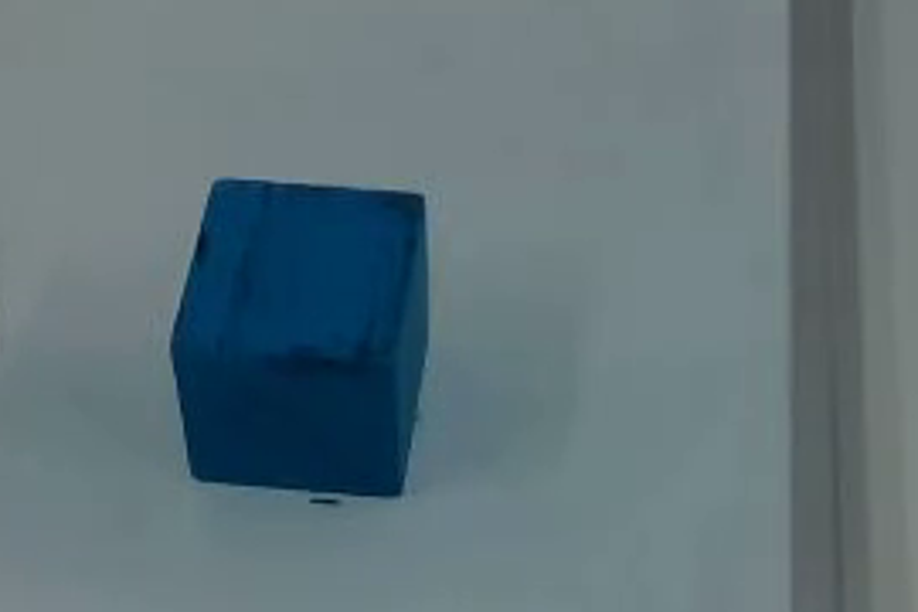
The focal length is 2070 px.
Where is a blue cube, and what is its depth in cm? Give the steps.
Pixel: (307, 307)
Edge pixels: (288, 486), (311, 188)
Apparent span = √((311 - 288)² + (486 - 188)²) = 299 px
Physical span ≈ 6.6 cm
Depth = focal length · physical span / apparent span = 2070 · 6.6 / 299 = 45.7 cm
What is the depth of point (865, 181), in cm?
52.2
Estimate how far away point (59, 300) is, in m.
0.508
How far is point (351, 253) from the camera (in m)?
0.443
